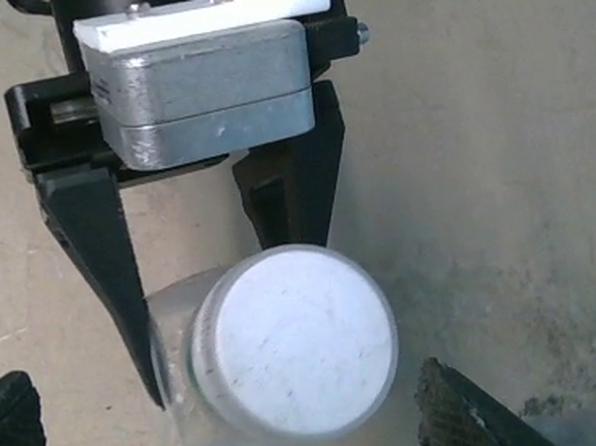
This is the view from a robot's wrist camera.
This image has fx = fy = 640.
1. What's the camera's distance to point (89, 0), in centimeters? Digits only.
19.2
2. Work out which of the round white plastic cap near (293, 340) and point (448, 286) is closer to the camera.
round white plastic cap near (293, 340)
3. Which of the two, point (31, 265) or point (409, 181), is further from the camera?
point (409, 181)
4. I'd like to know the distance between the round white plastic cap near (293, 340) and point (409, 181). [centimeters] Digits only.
33.9
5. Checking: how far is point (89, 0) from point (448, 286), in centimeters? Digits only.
31.1
